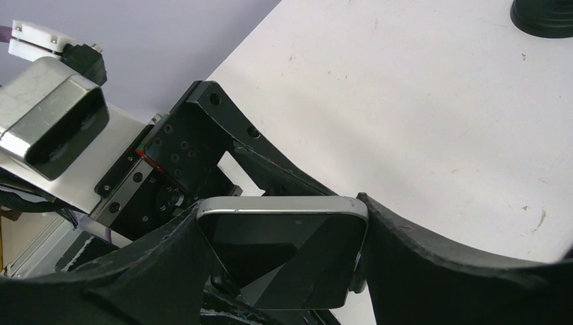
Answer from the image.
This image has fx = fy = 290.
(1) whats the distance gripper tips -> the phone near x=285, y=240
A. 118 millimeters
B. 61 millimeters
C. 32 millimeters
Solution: C.
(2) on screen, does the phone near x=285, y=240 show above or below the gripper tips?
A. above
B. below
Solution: B.
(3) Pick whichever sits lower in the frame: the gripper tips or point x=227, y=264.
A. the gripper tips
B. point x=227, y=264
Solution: B.
